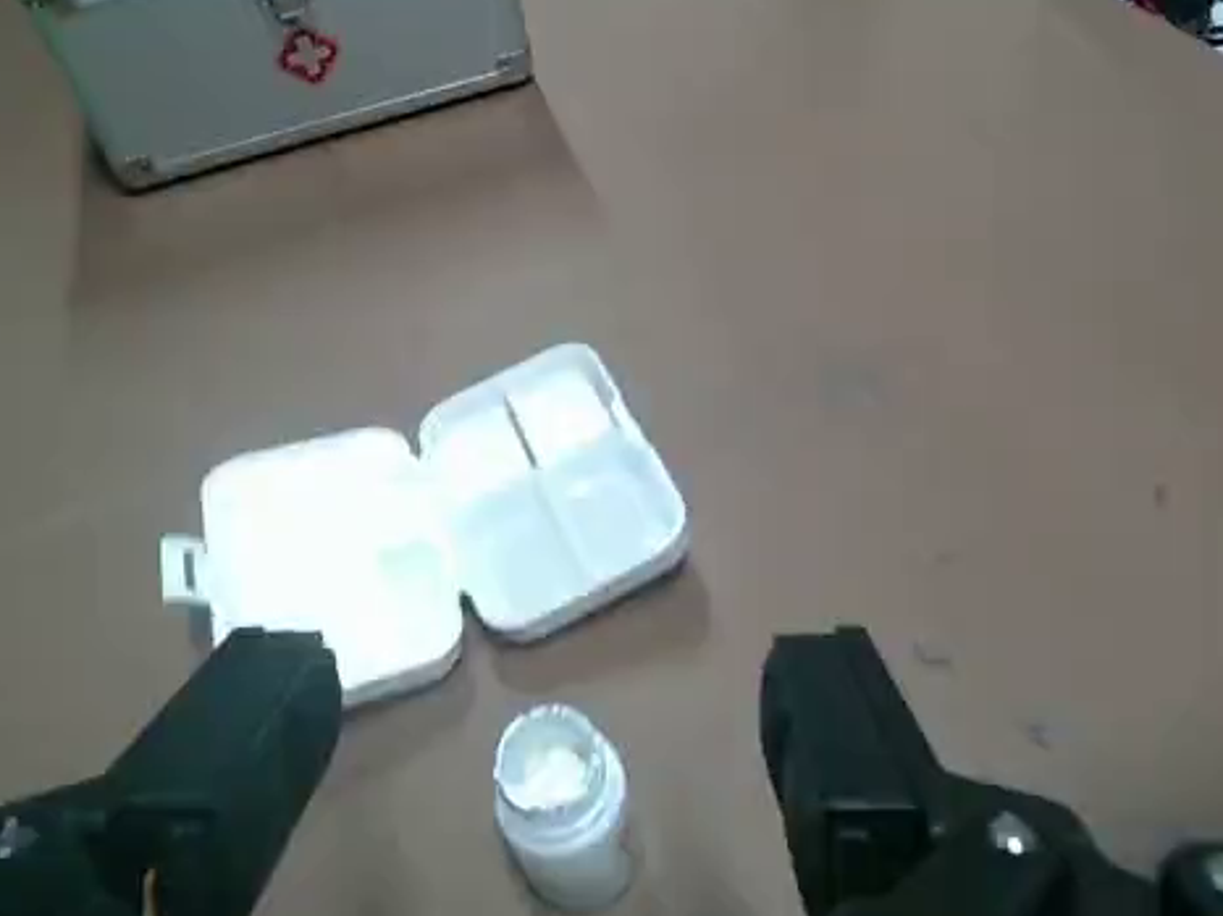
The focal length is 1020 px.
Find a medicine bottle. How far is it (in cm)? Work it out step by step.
Location: (560, 809)
Endpoints: (494, 813), (627, 804)
Span in the image = √((627 − 494)² + (813 − 804)²) = 133 px
Actual span ≈ 3.3 cm
Depth = focal length × actual span / span in the image = 1020 × 3.3 / 133 = 25.3 cm
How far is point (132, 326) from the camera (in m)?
0.487
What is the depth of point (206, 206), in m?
0.561
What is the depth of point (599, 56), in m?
0.633
